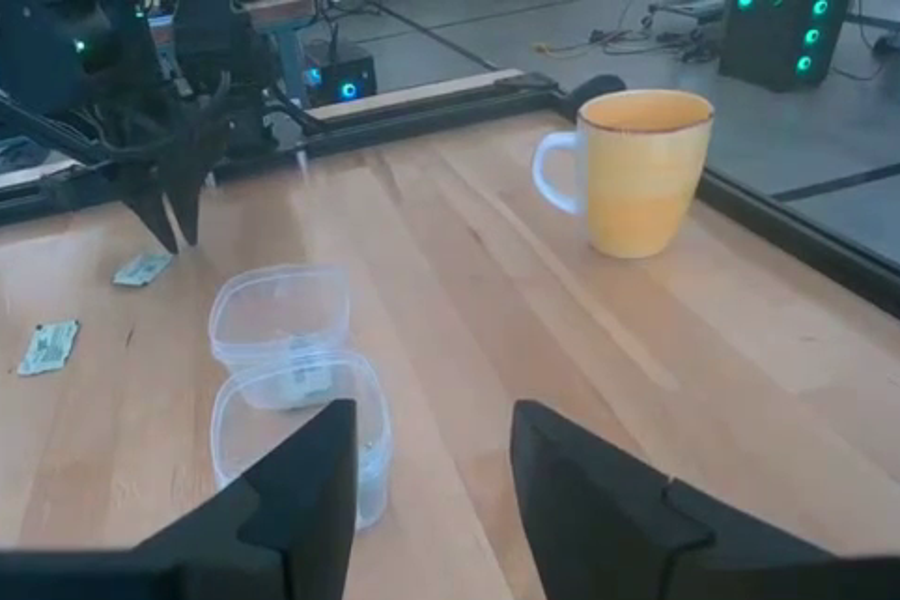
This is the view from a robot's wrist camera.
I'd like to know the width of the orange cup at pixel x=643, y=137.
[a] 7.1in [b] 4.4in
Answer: [b]
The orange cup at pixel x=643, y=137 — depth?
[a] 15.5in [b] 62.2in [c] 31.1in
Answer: [a]
